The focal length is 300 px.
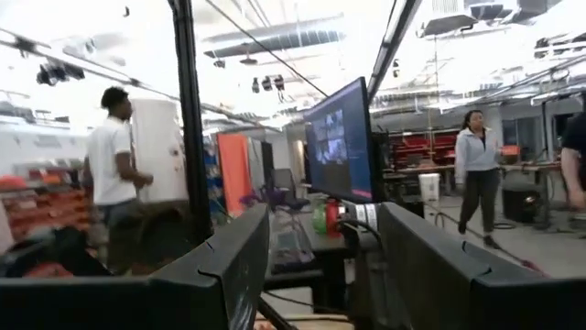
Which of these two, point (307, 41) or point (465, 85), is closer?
point (307, 41)

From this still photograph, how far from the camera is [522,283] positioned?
0.049 metres

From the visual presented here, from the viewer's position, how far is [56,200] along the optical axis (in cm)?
320.5

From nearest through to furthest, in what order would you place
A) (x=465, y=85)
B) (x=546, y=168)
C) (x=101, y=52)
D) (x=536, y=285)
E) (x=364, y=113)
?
(x=536, y=285)
(x=364, y=113)
(x=101, y=52)
(x=546, y=168)
(x=465, y=85)

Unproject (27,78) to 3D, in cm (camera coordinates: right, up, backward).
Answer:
(-318.6, 104.3, -346.2)

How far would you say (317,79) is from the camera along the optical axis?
449.6 cm

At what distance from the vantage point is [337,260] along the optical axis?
995 mm

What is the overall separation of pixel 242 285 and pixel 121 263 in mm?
1589

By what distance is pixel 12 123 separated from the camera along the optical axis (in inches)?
136.02

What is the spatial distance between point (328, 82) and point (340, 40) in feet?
3.215

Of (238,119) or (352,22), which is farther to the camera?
(238,119)

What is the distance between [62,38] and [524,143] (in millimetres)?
6694

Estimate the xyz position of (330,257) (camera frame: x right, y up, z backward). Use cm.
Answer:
(11.0, -30.5, -100.0)

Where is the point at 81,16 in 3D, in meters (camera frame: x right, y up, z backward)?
(-2.056, 1.426, -2.791)

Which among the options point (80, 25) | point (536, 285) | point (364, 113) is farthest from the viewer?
point (80, 25)

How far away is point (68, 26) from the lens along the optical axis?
9.457 feet

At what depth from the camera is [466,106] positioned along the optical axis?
5.130 meters

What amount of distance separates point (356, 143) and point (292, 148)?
400.9cm

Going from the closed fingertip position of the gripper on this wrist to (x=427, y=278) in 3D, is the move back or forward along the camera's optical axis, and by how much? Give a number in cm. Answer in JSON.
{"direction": "back", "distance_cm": 3.2}

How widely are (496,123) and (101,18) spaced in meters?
5.884

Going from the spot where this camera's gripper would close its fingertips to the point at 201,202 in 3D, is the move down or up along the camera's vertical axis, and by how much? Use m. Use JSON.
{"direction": "down", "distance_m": 0.064}

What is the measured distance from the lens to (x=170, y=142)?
3772mm

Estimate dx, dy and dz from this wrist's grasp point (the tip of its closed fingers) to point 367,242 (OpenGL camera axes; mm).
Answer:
(81, -81, -279)

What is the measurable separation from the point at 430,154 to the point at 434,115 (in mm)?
669

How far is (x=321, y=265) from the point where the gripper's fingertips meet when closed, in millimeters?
959

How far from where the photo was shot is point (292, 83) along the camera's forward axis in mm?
4932

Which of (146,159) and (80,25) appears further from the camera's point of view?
(146,159)
